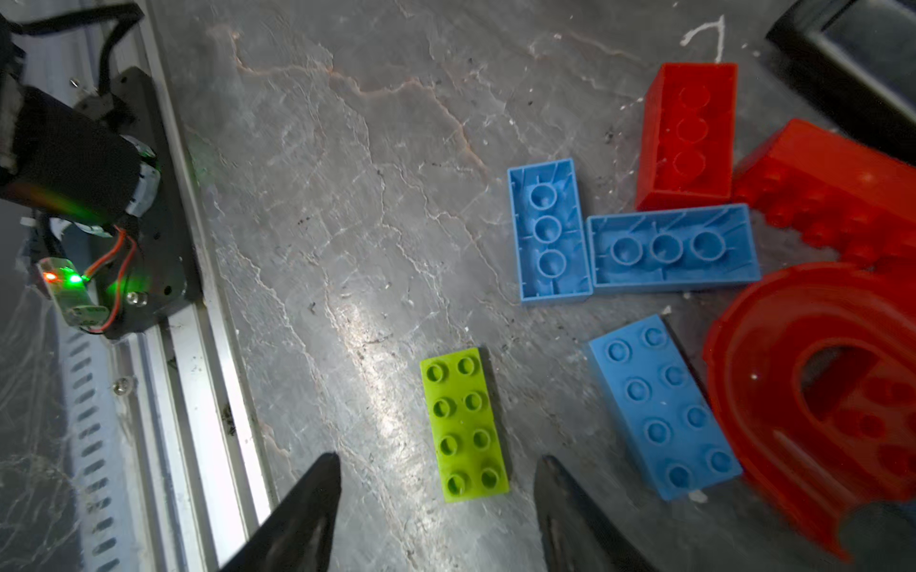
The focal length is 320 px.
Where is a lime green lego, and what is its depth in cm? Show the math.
Position in the image: (469, 454)
Edge pixels: (432, 432), (493, 419)
Size in the image = √((493 − 432)² + (432 − 419)²) = 62 px
Actual size ≈ 3.0 cm
Depth = focal length × actual size / size in the image = 320 × 3.0 / 62 = 15.5 cm
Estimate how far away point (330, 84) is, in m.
0.226
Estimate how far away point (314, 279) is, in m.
0.199
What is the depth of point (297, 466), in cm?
17.9
